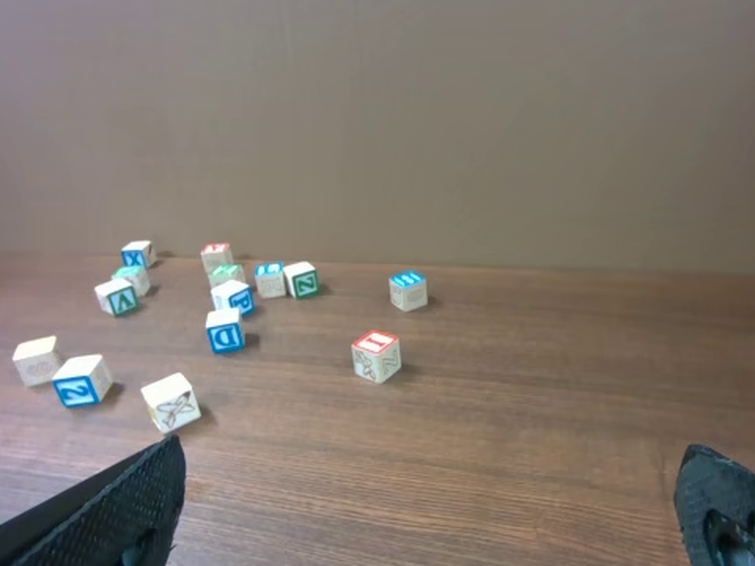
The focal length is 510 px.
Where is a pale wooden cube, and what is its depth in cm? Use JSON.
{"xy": [172, 401], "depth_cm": 37.6}
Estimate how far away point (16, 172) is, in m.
0.72
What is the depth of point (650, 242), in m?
0.58
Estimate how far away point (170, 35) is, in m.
0.58
